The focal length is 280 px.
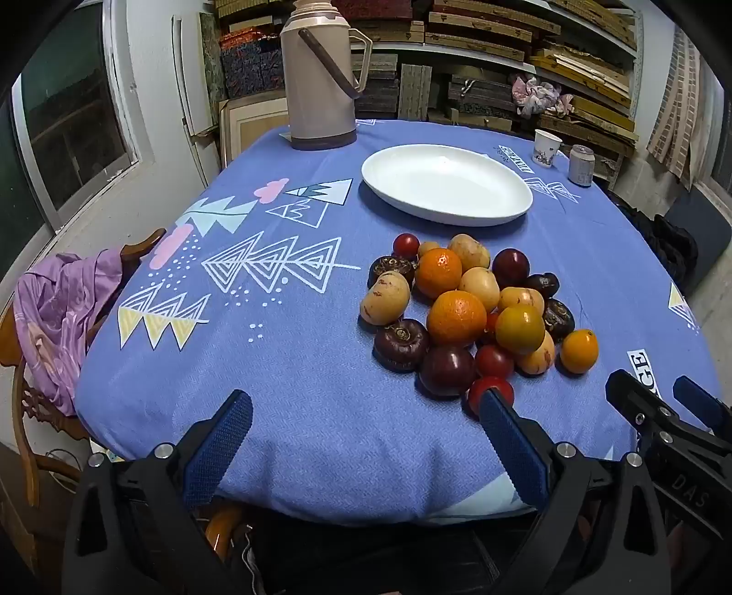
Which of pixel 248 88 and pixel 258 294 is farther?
pixel 248 88

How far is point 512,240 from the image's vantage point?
32.2 cm

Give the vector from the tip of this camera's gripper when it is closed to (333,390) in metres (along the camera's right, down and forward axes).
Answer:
(-0.025, 0.024, 0.072)

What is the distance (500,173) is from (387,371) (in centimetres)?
40.2

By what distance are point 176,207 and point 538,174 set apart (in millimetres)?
1570

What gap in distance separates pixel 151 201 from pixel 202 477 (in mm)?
1483

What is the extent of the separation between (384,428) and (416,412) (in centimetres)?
2.6

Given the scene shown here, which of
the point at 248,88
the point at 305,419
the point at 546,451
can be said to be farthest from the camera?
the point at 248,88

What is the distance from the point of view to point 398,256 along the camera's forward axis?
0.289m

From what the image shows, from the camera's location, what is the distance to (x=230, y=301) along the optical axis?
0.857ft

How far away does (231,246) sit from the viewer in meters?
0.322

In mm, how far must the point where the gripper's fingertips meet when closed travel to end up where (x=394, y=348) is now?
78

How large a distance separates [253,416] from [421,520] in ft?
0.463

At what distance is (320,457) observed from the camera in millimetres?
169

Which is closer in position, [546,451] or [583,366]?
[546,451]

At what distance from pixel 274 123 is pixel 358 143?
3.420 ft

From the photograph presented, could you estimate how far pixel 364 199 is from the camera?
0.381m

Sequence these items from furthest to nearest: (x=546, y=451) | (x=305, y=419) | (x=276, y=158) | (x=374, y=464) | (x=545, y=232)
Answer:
(x=276, y=158), (x=545, y=232), (x=305, y=419), (x=374, y=464), (x=546, y=451)

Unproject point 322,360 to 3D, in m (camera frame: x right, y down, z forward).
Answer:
(-0.036, 0.039, 0.219)

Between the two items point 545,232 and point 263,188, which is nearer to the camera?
point 545,232

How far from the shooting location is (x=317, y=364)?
0.713 ft

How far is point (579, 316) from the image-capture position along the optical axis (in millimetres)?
241

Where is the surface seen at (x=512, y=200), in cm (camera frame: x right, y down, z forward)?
(22.2, -17.1, 36.7)

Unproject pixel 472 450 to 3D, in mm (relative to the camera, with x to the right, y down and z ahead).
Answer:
(72, 95, 167)

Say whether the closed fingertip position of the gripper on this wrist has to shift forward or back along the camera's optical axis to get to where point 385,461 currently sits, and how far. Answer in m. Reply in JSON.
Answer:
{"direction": "forward", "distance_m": 0.036}

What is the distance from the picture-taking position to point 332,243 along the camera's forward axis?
12.43 inches

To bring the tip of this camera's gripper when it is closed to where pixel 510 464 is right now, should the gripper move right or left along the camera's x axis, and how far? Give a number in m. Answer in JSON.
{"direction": "right", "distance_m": 0.050}
